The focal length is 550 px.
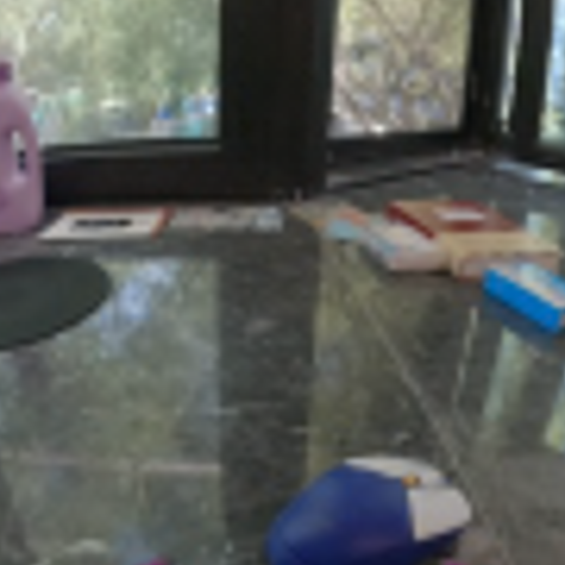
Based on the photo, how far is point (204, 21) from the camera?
732mm

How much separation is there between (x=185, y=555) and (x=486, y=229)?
1.798ft

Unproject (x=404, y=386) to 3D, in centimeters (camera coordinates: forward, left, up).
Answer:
(39.0, -9.0, -7.4)

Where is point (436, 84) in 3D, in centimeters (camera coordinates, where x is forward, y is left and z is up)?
(114.4, -33.5, 45.3)

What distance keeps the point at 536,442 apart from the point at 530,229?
539mm

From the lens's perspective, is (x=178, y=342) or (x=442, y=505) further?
(x=178, y=342)

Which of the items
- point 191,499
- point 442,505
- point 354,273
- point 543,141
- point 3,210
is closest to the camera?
point 442,505

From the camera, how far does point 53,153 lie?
77.6 centimetres

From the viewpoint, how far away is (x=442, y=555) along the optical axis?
0.806ft

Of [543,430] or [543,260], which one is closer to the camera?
[543,430]

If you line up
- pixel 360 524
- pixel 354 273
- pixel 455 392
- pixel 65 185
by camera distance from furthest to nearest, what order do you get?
pixel 65 185, pixel 354 273, pixel 455 392, pixel 360 524

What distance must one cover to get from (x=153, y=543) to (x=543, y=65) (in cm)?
130.6

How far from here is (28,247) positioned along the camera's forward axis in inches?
25.25

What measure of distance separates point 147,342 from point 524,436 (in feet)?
0.974

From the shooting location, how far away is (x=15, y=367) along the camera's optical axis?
0.396 m

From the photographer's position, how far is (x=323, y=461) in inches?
12.32

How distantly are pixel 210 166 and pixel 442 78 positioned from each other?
66.5cm

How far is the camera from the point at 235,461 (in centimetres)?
31.1

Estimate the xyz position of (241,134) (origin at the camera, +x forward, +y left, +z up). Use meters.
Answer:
(0.761, 0.058, 0.211)

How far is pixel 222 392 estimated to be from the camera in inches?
14.78

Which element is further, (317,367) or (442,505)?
(317,367)

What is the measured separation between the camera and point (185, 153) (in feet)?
2.526

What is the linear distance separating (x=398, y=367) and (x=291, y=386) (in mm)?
88
